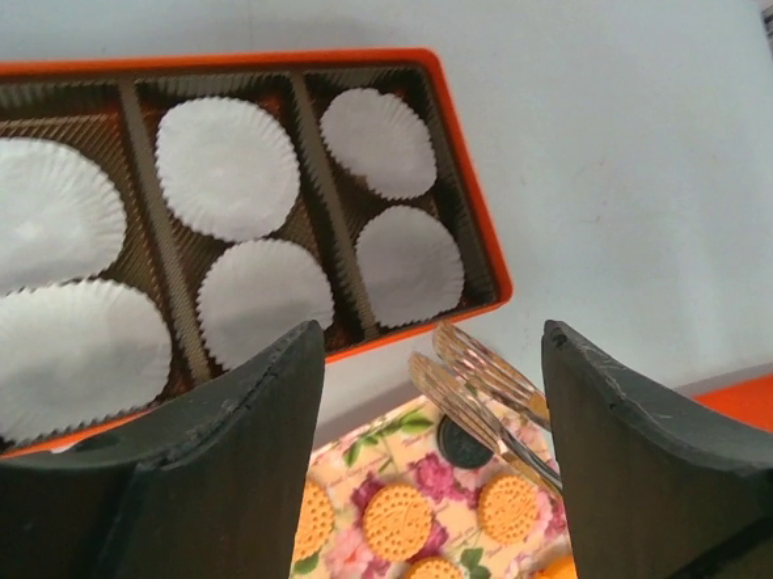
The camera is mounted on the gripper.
Operator: Which 3D move takes the orange box at pixel 305,62 to the golden cookie at pixel 398,519, stated as camera left/right, up/down and forward/back distances? Report lengths in centimetres.
Robot: 6.3 centimetres right, 30.5 centimetres down, 0.5 centimetres back
Operator: width of the golden cookie less than 8 centimetres? Reply YES or NO.
Robot: YES
